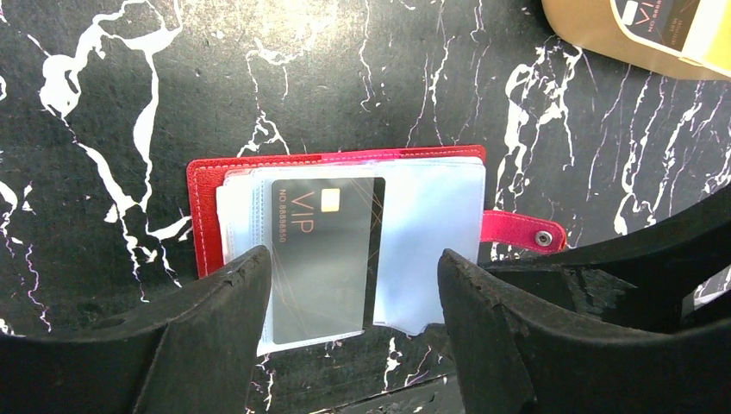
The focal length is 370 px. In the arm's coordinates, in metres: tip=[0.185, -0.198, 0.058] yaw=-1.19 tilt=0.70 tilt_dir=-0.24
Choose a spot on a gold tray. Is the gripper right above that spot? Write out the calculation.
Gold tray: at (596, 38)
Spot straight below the gripper: (324, 228)
Gap right in the image ≈ 0.149 m
Gap up in the image ≈ 0.089 m
Image right, in the arm's axes = (cos(yaw), sin(yaw)) = (cos(-1.19), sin(-1.19)) = (0.372, -0.928)
Image up, in the arm's axes = (-sin(yaw), cos(yaw)) = (0.928, 0.372)
Move = gap right × image right + gap up × image up = 0.149 × (0.372, -0.928) + 0.089 × (0.928, 0.372) = (0.138, -0.105) m
Goal = tip + move = (0.185, -0.198) + (0.138, -0.105) = (0.323, -0.303) m
Distance to move = √(0.138² + (-0.105)²) = 0.173 m
Lined up (within 0.02 m)? 0.173 ≥ 0.02, so no
